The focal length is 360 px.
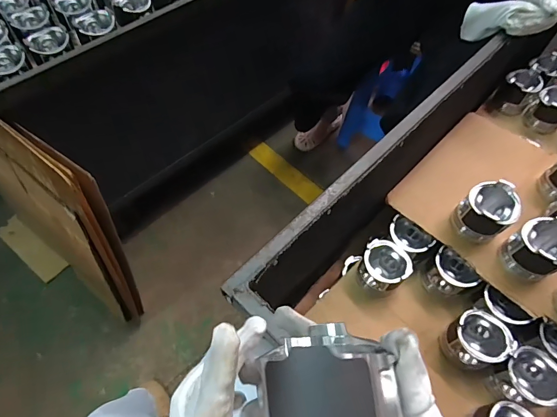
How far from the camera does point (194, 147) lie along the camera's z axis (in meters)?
1.076

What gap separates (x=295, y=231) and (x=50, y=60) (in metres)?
0.625

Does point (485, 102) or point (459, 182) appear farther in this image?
point (485, 102)

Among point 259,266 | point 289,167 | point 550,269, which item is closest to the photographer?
point 259,266

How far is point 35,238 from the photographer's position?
3.661 feet

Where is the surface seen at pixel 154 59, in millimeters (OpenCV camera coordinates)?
(-324, -386, 915)

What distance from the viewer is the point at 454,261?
72.8 centimetres

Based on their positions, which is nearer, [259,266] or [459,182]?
[259,266]

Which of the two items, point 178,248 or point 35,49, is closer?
point 35,49

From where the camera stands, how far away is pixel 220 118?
1.086m

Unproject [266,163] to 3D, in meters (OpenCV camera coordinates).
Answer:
(-0.052, -0.172, 1.398)

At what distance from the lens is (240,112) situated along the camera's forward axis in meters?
1.099

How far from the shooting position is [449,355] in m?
0.667

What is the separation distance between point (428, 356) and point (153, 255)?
858 mm

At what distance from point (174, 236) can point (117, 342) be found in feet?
1.224

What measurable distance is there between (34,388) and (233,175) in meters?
0.890

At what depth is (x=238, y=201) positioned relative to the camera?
4.259 feet

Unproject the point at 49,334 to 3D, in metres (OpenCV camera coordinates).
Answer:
(-0.669, 0.368, 1.009)

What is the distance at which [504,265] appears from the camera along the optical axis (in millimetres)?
671

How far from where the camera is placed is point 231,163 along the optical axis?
1393mm

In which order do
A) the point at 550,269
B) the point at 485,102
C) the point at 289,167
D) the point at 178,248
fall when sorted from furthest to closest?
1. the point at 289,167
2. the point at 178,248
3. the point at 485,102
4. the point at 550,269

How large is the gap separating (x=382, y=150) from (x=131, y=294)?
2.380 ft

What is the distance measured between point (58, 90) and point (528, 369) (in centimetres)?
103.3
